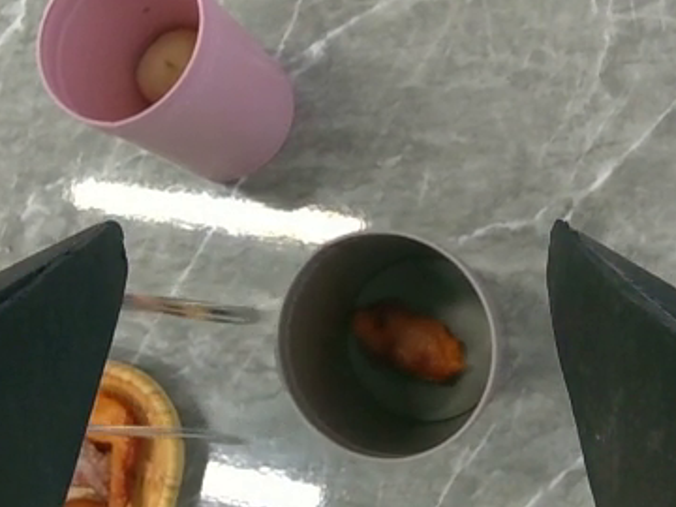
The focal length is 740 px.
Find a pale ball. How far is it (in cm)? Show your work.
Pixel: (168, 61)
Endpoints: (143, 96), (184, 29)
Apparent size = sqrt((184 - 143)^2 + (96 - 29)^2) = 79 px
Actual size ≈ 5.5 cm
Depth = focal length * actual size / apparent size = 740 * 5.5 / 79 = 51.5 cm
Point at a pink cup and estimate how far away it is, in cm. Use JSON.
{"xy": [228, 113], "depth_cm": 45.0}
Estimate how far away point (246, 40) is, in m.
0.470
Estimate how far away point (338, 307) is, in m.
0.464
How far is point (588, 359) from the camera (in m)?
0.121
